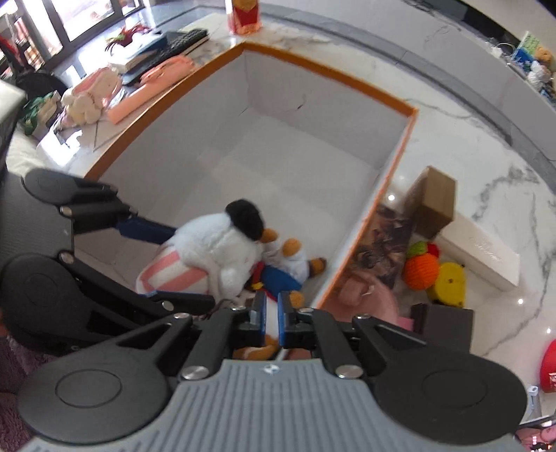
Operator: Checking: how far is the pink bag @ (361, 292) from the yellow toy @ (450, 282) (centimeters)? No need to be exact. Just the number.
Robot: 13
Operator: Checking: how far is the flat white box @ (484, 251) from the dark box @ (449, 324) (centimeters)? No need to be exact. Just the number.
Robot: 11
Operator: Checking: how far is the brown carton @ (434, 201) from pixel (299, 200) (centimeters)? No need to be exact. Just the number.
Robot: 15
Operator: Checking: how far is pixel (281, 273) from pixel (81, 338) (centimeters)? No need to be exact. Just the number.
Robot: 16
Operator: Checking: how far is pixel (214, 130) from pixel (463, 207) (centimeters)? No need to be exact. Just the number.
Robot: 36
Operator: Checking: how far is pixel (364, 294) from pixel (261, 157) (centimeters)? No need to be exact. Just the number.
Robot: 21
